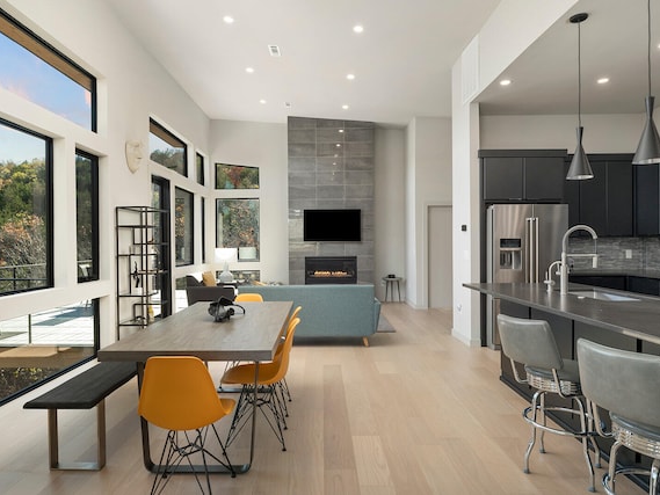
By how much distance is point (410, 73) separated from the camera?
21.0 ft

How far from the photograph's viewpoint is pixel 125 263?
5323 mm

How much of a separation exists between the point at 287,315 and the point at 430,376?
1.78m

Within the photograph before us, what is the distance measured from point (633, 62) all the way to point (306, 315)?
4175mm

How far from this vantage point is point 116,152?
5.09 metres

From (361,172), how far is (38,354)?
6655mm

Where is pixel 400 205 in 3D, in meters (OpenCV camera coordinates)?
(1.49, -0.88, 9.60)

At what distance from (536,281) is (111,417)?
4624 millimetres

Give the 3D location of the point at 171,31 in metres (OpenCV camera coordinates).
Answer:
(-1.91, -2.59, 5.37)

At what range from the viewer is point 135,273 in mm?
5316

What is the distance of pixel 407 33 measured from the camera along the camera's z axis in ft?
16.8

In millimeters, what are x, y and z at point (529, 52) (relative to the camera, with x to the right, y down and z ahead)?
(1743, -1706, 4023)

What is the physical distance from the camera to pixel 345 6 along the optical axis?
4.56 m

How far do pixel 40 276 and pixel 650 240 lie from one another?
7.19 meters

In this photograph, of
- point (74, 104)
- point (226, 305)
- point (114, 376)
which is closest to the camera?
point (114, 376)

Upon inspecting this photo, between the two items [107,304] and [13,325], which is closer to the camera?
[13,325]

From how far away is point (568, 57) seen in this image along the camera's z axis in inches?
164

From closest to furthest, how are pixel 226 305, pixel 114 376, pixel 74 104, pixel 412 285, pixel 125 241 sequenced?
pixel 114 376 → pixel 226 305 → pixel 74 104 → pixel 125 241 → pixel 412 285

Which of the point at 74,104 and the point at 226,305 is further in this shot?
the point at 74,104

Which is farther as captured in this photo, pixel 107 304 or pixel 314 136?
pixel 314 136

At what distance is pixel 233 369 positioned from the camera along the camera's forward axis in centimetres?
305

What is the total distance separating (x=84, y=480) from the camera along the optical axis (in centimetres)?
235

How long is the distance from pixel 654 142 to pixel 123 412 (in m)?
4.05
